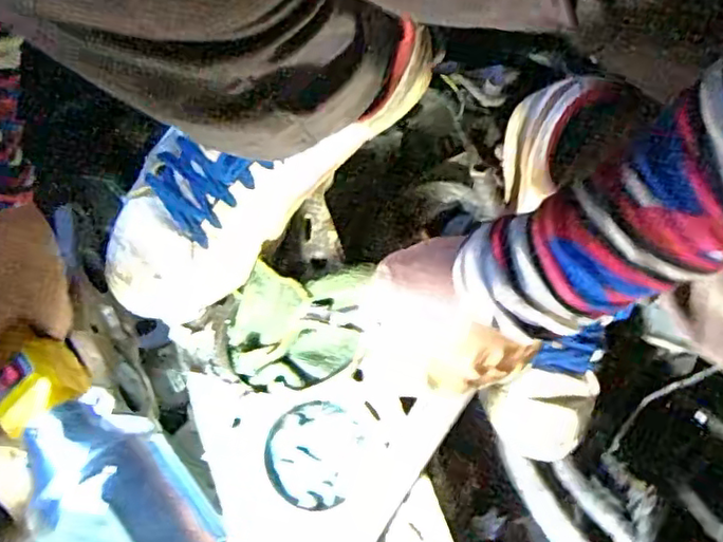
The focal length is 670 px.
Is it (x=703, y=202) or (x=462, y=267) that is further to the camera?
(x=462, y=267)

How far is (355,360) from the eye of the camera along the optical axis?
46.3cm

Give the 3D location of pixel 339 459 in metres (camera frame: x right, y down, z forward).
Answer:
(-0.016, 0.137, 0.484)

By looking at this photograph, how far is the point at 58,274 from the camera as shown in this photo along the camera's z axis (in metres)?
0.383

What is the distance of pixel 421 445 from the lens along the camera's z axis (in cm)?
44.6

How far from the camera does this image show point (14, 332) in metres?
0.370

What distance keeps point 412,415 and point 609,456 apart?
0.176m

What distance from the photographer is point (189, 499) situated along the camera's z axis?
0.339 metres

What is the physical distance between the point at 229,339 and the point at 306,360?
0.062 meters

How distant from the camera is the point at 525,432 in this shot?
0.497 m

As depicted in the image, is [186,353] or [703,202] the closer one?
[703,202]

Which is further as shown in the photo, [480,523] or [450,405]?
[480,523]

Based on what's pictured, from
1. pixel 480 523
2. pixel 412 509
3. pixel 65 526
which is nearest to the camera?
pixel 65 526

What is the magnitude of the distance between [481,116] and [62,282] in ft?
1.295

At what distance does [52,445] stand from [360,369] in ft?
0.663

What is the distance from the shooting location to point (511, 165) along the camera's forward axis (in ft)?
1.765

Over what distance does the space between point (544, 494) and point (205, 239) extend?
301 millimetres

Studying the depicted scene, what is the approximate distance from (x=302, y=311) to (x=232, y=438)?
10.4 cm

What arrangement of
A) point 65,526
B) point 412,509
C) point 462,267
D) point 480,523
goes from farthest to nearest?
point 480,523 → point 412,509 → point 65,526 → point 462,267

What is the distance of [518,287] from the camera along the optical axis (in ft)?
0.899

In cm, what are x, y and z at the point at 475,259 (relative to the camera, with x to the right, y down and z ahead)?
(4.7, -0.5, 28.4)

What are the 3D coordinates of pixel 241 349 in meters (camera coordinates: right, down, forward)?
(-0.088, 0.057, 0.484)

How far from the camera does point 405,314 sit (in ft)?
1.518
